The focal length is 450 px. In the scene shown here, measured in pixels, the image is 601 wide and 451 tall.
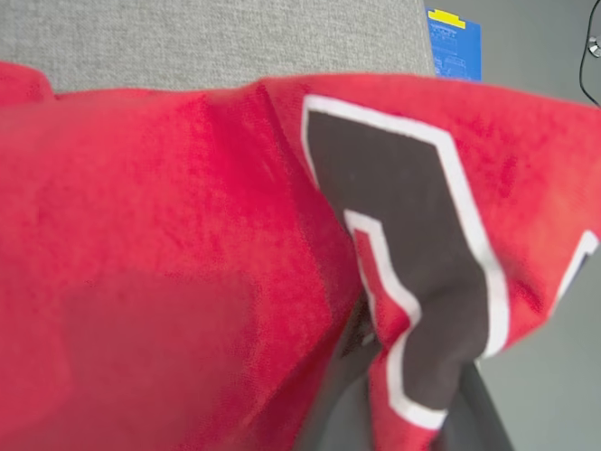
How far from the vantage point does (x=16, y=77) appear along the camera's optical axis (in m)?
0.152

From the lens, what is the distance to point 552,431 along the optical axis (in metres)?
0.658

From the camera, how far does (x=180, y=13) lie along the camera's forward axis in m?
0.190

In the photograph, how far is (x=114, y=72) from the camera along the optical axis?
0.581ft

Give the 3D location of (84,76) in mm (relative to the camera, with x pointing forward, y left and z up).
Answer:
(174, 75, 52)

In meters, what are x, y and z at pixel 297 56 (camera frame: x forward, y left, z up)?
(0.205, 0.001, 0.075)

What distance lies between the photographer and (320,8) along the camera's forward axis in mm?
215

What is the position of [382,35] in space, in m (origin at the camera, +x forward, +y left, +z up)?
(0.226, -0.042, 0.096)

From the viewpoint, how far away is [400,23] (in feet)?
0.770

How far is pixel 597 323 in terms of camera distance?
2.295 feet

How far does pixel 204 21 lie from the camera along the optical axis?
0.632 ft

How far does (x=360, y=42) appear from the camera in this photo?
0.220m
